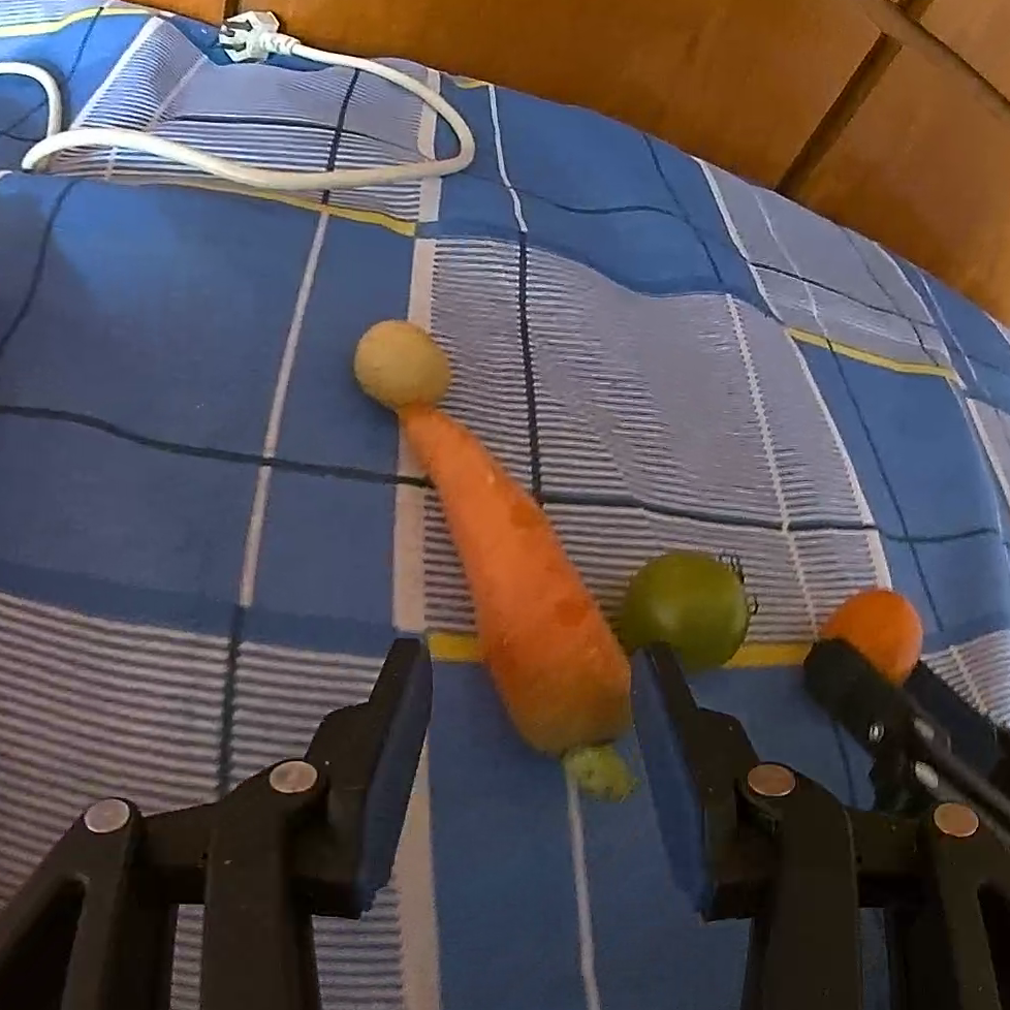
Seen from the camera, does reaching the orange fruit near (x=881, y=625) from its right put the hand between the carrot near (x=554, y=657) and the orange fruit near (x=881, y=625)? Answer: No
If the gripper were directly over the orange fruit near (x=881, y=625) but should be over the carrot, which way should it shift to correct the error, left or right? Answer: Left
